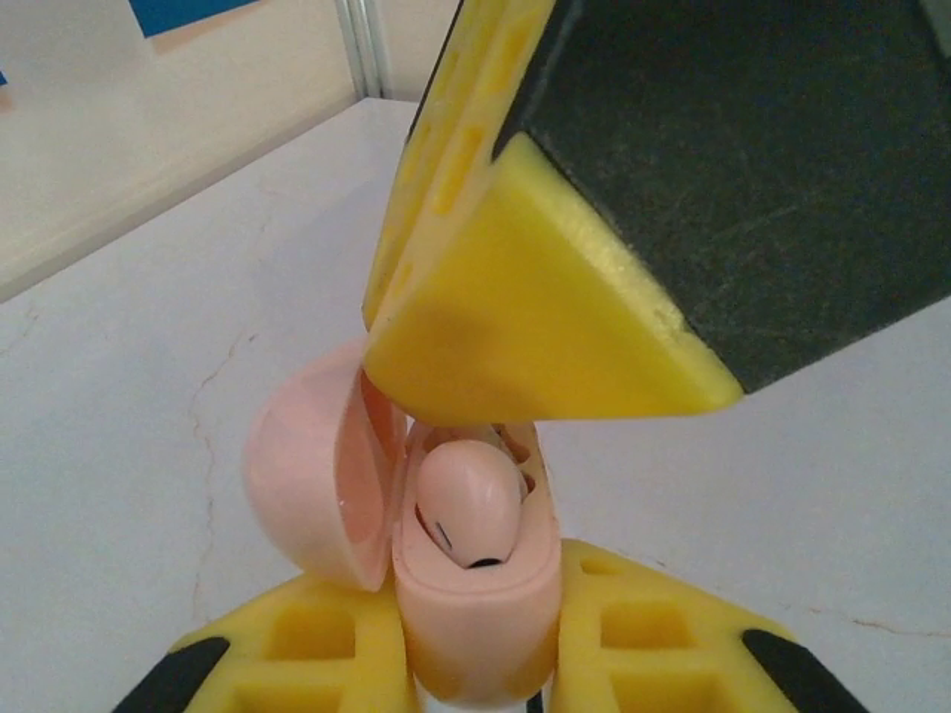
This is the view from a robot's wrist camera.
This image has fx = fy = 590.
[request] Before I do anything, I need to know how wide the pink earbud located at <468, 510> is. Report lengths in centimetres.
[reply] Around 1.3 cm.
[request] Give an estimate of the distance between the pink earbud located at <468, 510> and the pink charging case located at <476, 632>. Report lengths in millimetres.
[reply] Around 13 mm.
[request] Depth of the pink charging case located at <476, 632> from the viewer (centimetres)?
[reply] Around 6.2 cm.
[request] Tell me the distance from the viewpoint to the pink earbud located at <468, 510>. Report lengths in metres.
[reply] Around 0.065 m.
